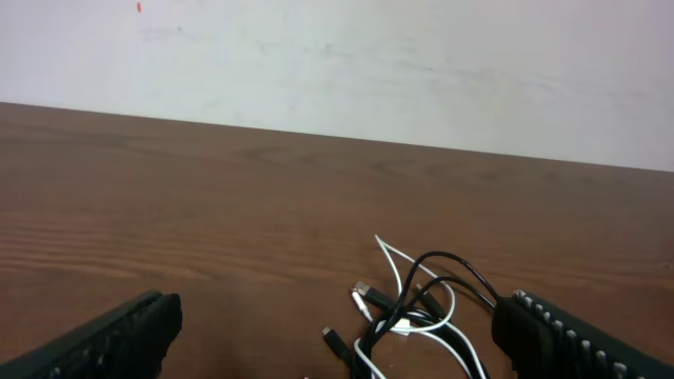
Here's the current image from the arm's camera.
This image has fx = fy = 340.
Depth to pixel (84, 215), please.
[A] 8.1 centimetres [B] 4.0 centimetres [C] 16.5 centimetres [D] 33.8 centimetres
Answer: [D]
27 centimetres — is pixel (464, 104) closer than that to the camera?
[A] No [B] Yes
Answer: [A]
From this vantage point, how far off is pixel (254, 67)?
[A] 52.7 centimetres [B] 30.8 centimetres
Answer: [A]
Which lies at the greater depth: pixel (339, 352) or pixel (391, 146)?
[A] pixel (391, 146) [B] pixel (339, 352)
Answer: [A]
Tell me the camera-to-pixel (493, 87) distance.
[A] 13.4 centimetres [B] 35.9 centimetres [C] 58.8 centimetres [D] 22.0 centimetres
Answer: [C]
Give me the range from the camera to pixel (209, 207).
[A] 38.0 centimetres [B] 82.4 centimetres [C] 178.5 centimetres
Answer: [A]
